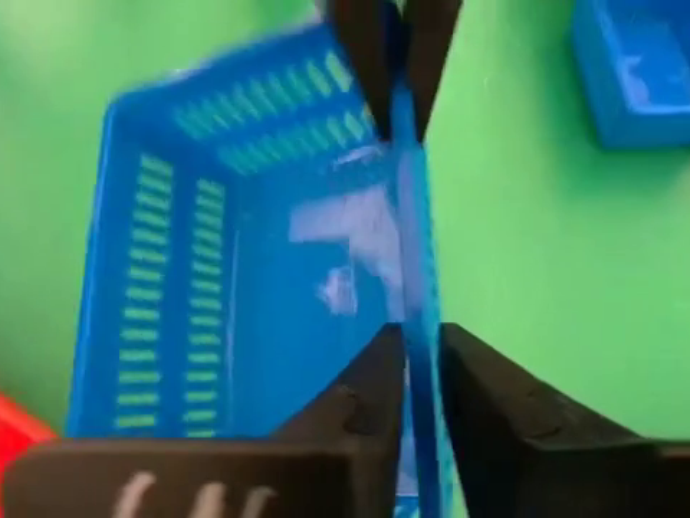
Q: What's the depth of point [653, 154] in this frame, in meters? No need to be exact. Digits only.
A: 0.36
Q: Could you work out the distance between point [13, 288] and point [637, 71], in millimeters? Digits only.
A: 513
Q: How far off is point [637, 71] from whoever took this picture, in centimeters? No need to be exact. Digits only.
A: 38
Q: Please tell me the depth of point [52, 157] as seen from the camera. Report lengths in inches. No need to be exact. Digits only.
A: 15
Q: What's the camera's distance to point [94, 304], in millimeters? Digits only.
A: 174
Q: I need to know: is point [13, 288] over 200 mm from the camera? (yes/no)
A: yes
